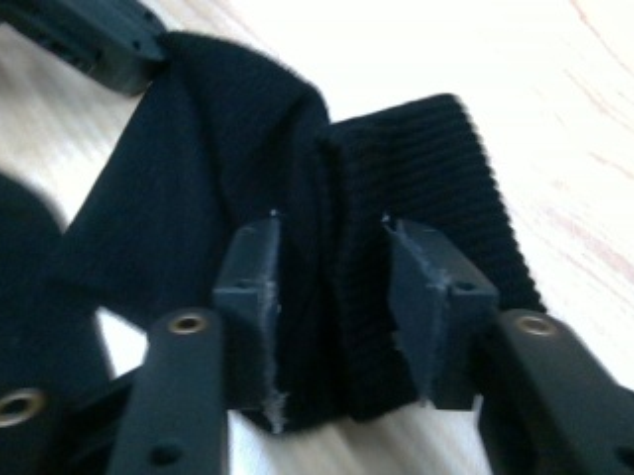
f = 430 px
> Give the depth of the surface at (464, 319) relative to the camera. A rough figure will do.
7 centimeters
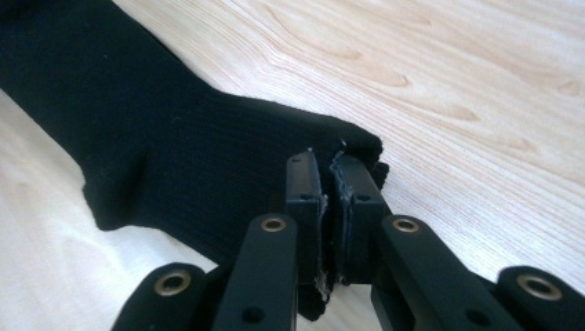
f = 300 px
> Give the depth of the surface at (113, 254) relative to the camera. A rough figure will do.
17 centimeters
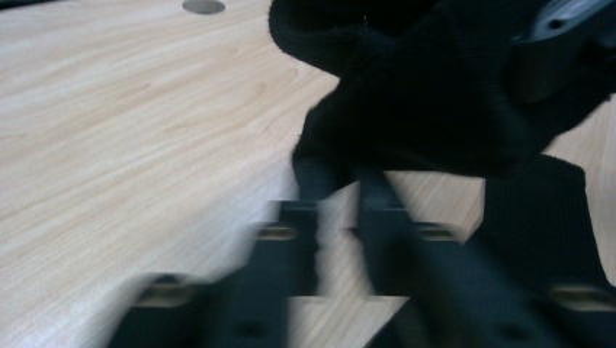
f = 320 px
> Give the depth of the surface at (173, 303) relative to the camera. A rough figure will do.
6 centimeters
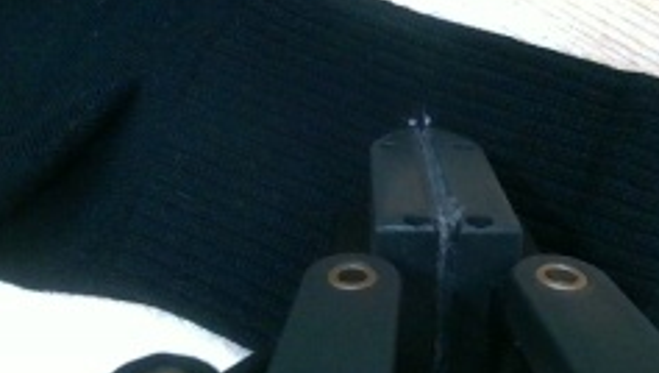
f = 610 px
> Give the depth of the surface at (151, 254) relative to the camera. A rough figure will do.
12 centimeters
